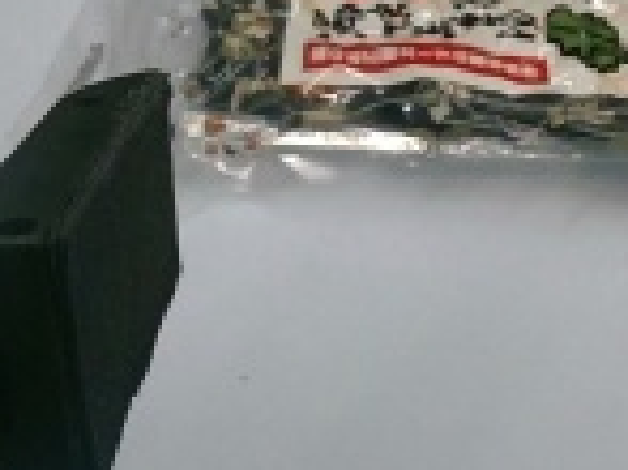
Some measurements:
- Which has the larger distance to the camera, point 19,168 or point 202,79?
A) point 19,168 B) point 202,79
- B) point 202,79
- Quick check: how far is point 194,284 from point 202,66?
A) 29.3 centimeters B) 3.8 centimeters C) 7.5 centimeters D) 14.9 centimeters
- C) 7.5 centimeters
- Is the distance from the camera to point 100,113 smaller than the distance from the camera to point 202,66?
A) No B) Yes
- B) Yes
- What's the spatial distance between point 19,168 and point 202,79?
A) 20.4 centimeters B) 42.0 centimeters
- A) 20.4 centimeters
